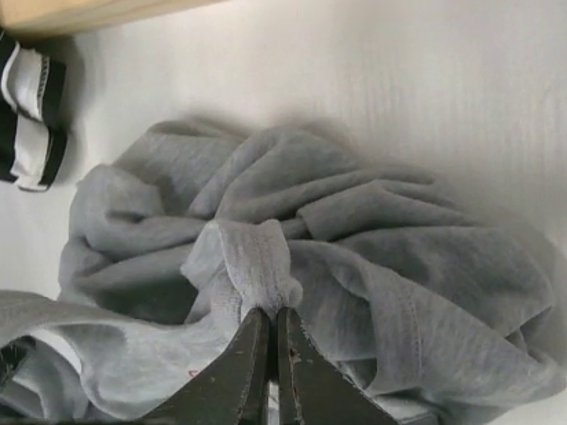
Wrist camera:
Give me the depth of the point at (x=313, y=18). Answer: 231 mm
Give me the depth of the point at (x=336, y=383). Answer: 92 mm
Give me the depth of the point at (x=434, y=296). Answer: 182 mm
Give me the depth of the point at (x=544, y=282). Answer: 180 mm
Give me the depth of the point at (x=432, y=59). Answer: 204 mm
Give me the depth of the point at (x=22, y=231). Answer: 443 mm
